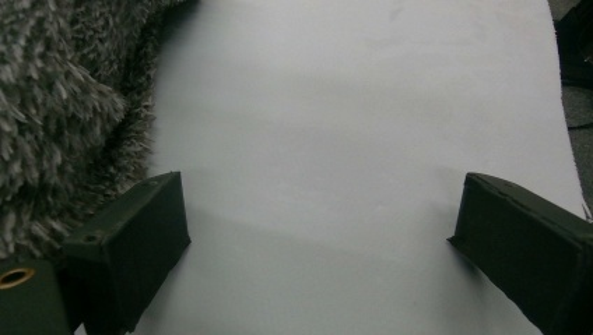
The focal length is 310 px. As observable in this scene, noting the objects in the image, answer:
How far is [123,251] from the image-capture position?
0.202ft

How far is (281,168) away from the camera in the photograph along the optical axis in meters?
0.11

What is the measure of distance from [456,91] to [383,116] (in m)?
0.04

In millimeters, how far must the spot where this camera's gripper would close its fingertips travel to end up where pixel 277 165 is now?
17

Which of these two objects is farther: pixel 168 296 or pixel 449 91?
pixel 449 91

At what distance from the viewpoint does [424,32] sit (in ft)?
0.47

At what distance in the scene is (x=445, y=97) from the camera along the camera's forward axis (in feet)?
0.42

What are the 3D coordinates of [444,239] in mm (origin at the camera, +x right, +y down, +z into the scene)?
(50, 24, 102)

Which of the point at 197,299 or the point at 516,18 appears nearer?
the point at 197,299

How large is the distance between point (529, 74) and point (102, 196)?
17.1cm

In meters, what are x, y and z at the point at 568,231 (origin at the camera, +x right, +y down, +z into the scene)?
(0.052, 0.012, 0.057)

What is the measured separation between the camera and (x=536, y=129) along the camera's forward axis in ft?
0.39

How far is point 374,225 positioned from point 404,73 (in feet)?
0.23

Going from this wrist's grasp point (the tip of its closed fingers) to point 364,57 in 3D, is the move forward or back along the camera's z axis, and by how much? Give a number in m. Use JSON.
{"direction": "forward", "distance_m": 0.025}

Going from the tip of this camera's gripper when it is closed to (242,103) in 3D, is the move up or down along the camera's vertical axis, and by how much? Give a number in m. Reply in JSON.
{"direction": "up", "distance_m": 0.033}

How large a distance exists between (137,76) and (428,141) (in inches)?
4.78

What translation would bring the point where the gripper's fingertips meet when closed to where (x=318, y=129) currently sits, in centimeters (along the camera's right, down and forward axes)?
(0.0, -2.2, 0.9)

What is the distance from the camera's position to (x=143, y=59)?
0.13 metres

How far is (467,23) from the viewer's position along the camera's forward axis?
146 mm

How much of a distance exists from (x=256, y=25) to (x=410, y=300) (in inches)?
5.26

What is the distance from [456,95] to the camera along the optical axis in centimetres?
12.7

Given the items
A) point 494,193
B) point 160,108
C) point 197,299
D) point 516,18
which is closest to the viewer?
point 494,193

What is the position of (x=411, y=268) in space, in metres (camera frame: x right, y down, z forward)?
(0.037, 0.033, 0.098)

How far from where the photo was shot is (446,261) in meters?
0.10

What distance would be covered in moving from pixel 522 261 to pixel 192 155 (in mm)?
105

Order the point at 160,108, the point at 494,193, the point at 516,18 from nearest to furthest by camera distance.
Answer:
1. the point at 494,193
2. the point at 160,108
3. the point at 516,18

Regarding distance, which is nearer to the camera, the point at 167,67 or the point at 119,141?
the point at 119,141
